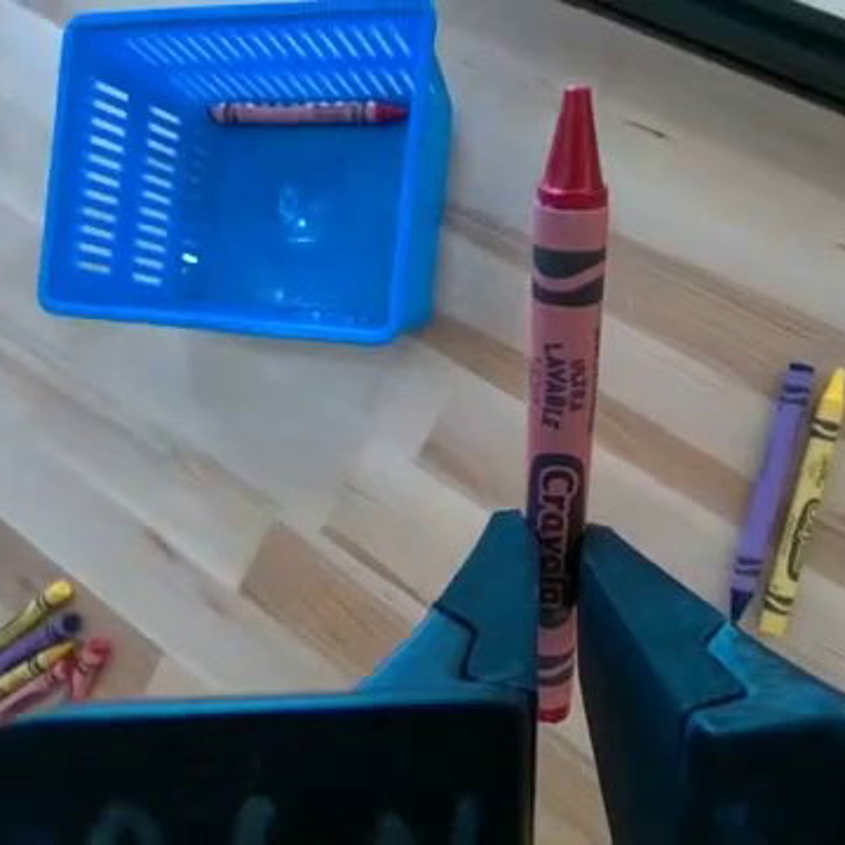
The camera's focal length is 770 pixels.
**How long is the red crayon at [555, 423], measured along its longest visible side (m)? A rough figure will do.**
0.08

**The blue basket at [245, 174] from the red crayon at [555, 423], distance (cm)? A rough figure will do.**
28

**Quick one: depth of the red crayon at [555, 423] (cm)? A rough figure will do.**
9

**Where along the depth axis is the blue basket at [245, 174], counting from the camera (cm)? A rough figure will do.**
33

